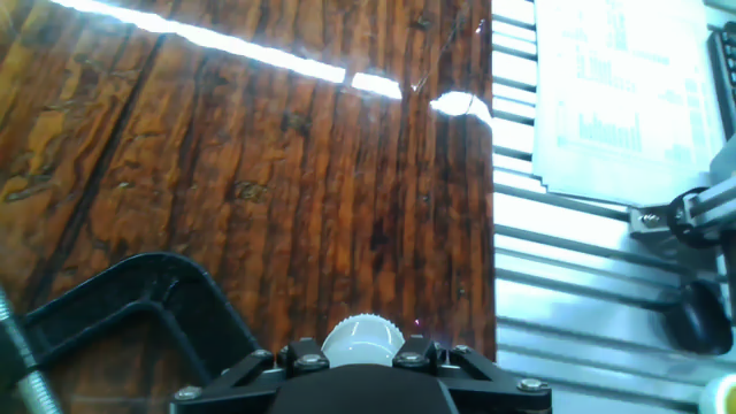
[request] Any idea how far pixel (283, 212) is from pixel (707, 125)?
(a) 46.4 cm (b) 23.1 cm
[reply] a
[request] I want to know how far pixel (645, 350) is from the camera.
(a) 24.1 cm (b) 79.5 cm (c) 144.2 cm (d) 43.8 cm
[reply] d
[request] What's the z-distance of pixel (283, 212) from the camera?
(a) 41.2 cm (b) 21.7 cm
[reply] a
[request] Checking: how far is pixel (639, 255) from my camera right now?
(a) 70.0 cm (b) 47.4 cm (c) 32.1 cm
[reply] b
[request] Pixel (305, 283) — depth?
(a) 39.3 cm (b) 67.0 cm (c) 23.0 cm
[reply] a
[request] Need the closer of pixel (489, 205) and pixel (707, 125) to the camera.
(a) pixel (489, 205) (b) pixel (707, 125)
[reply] a
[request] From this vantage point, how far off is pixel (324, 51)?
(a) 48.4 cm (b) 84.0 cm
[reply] a
